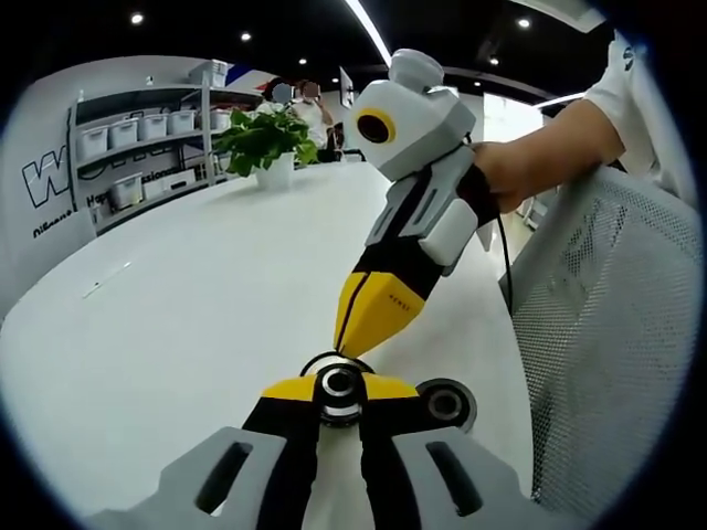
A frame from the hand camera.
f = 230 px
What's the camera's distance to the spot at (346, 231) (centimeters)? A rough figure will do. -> 37
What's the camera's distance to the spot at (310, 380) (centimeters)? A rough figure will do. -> 10
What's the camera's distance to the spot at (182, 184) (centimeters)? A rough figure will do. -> 186
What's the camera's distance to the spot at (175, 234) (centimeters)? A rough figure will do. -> 41
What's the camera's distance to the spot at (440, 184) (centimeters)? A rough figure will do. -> 12
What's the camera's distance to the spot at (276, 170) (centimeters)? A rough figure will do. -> 72
